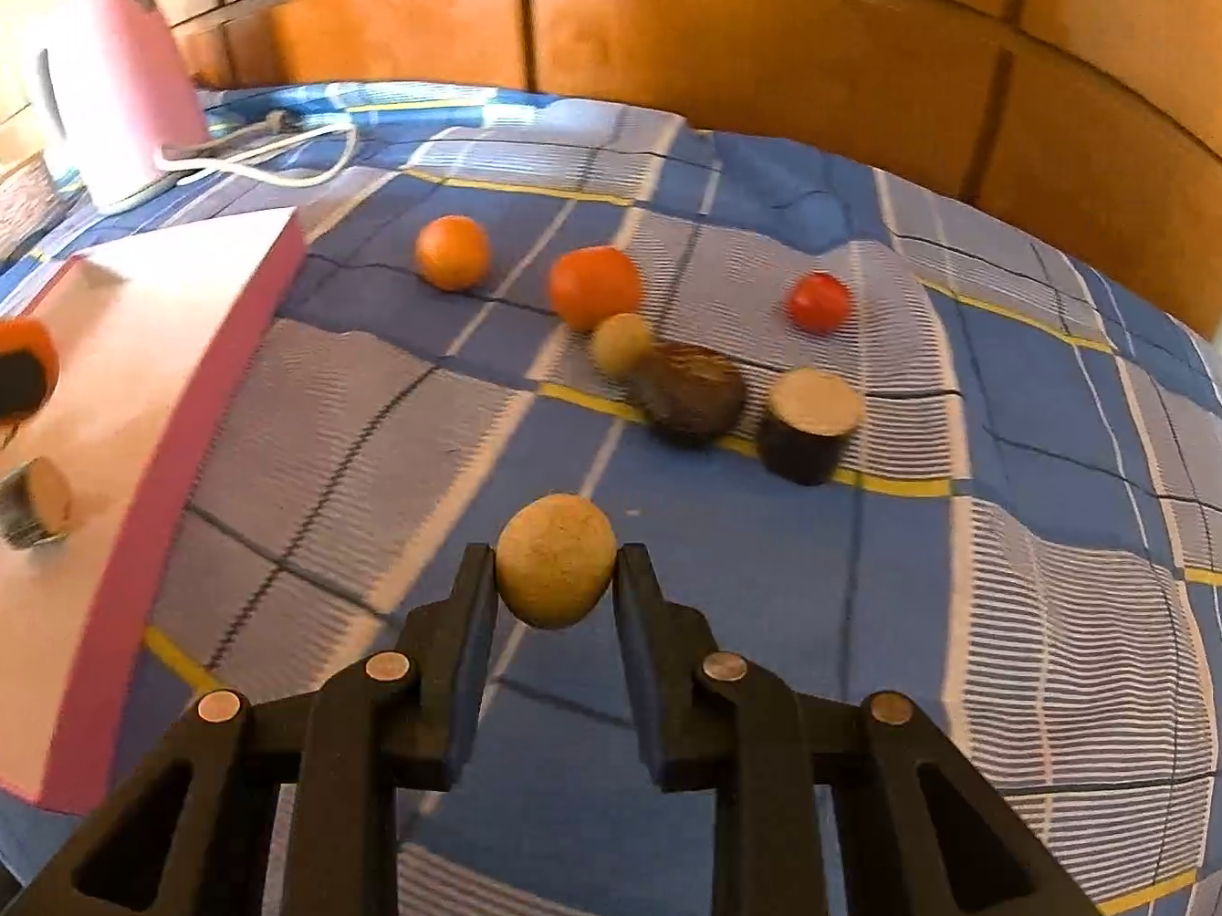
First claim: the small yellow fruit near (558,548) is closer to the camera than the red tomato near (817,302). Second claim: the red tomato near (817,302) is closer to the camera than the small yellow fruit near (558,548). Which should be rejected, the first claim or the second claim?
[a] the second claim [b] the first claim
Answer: [a] the second claim
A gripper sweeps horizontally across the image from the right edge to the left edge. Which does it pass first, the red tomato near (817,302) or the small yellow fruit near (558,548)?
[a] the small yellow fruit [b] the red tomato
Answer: [b] the red tomato
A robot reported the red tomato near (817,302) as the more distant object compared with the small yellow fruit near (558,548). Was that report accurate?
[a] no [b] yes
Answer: [b] yes
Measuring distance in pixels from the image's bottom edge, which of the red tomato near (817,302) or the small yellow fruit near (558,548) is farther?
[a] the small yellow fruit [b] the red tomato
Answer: [b] the red tomato
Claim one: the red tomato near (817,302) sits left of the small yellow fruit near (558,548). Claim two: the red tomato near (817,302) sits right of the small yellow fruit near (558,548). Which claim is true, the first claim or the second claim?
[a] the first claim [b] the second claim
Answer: [b] the second claim
